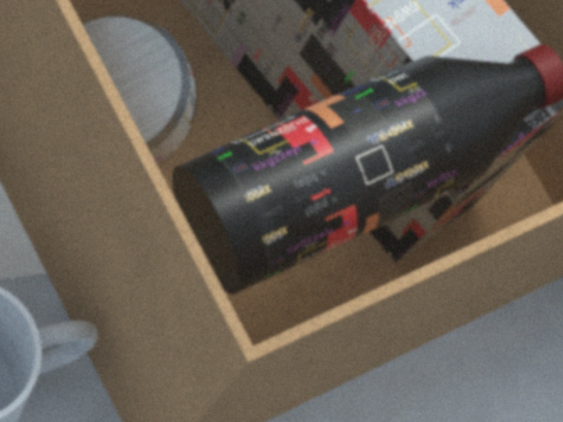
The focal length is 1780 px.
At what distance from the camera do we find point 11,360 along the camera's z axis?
36.38 inches

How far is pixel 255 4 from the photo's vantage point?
97.8 centimetres

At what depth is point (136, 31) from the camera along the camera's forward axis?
96.8 cm

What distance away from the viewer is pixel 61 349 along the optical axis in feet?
3.026

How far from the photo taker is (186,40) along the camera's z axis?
1037mm

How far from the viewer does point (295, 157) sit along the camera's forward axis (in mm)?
808

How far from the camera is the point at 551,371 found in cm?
102.4

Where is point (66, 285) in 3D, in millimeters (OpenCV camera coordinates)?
(-114, 39, 942)

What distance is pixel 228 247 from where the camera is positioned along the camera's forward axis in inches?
31.48

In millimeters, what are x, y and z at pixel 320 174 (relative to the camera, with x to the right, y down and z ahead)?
(18, -17, 808)

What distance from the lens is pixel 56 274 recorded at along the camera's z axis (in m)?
0.951
